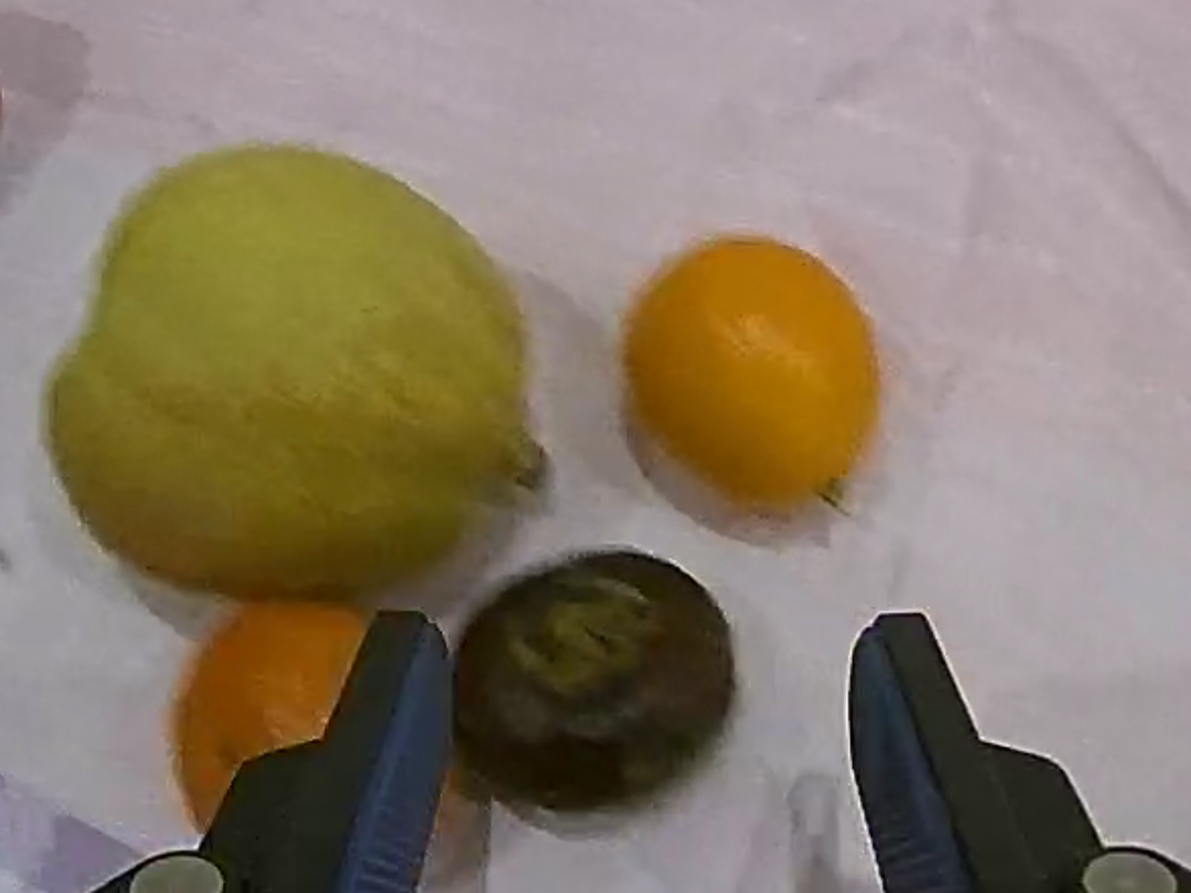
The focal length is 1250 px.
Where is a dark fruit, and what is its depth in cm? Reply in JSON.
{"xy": [591, 676], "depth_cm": 15.2}
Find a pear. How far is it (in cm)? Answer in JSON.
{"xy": [289, 372], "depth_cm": 14.1}
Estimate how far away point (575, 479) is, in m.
0.19
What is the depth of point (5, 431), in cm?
19.5
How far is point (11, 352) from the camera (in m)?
0.20
